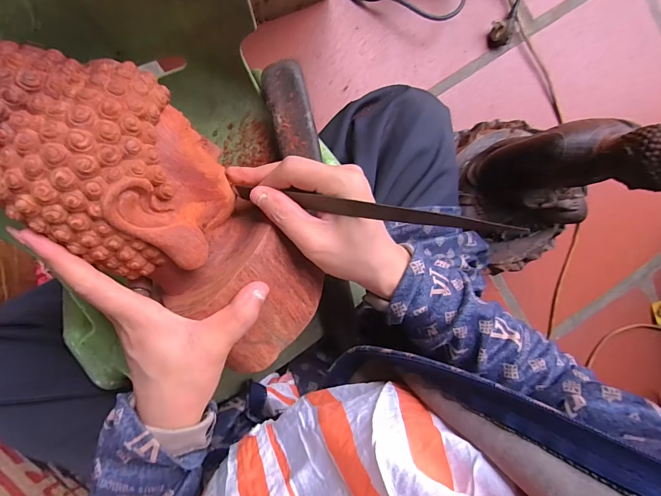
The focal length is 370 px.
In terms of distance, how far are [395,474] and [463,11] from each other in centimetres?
69.9

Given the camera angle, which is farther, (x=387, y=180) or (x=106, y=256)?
(x=387, y=180)

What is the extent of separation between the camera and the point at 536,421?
17.0 centimetres

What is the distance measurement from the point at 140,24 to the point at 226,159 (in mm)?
149

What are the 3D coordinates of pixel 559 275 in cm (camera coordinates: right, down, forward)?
(43.1, 5.1, 69.9)

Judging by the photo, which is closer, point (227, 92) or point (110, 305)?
point (110, 305)

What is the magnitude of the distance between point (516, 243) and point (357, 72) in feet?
1.219

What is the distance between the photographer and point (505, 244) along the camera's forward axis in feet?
1.839

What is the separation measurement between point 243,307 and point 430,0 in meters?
0.629

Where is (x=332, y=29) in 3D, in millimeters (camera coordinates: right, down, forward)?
(3, -355, 603)

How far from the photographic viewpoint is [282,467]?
0.238 meters

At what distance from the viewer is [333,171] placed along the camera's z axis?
24.1cm

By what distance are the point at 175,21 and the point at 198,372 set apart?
232 mm

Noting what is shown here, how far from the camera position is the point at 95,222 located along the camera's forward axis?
20.6 centimetres

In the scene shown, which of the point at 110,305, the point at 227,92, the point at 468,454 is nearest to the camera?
the point at 468,454

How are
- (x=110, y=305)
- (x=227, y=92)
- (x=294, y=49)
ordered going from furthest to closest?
1. (x=294, y=49)
2. (x=227, y=92)
3. (x=110, y=305)

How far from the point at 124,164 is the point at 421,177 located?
0.303 m

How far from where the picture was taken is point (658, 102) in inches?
26.02

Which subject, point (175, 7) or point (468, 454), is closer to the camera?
point (468, 454)

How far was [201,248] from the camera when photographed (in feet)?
0.785

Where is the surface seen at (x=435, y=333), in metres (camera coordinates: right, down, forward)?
(0.083, 0.068, 0.295)

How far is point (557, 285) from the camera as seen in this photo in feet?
2.298

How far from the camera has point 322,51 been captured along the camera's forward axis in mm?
605
